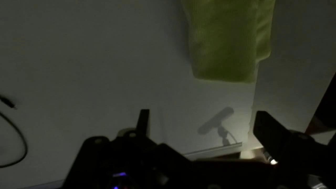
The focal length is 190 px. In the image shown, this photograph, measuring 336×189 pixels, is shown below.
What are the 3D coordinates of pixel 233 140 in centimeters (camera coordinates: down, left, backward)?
(10.5, -15.2, -45.3)

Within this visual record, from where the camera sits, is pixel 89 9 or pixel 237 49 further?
pixel 237 49

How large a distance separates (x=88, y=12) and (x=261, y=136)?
0.23 meters

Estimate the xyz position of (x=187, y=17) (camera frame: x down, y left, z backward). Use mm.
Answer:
(-104, -26, -257)

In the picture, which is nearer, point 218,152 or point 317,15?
point 317,15

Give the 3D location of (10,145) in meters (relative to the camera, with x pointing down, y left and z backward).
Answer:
(0.091, 0.292, -0.356)

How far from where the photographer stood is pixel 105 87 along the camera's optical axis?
30.7 centimetres

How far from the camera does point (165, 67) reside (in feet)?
0.99

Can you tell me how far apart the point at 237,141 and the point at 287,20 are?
0.918 ft

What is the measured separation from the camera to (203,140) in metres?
0.44

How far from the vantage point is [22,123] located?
32.8 cm

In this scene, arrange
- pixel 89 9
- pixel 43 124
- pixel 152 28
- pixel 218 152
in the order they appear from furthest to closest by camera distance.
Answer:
1. pixel 218 152
2. pixel 43 124
3. pixel 152 28
4. pixel 89 9

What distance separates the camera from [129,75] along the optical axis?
300 millimetres

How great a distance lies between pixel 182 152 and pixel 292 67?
28.5 centimetres

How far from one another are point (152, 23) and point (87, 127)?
0.23 meters

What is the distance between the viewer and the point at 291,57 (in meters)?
0.33

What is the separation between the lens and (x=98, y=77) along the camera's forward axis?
0.29 meters

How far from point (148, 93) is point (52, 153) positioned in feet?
0.79

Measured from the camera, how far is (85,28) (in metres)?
0.24

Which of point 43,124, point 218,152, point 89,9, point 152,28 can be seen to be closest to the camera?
point 89,9

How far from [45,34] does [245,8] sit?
26.0 cm

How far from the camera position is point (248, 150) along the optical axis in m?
0.49

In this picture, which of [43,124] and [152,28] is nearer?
[152,28]
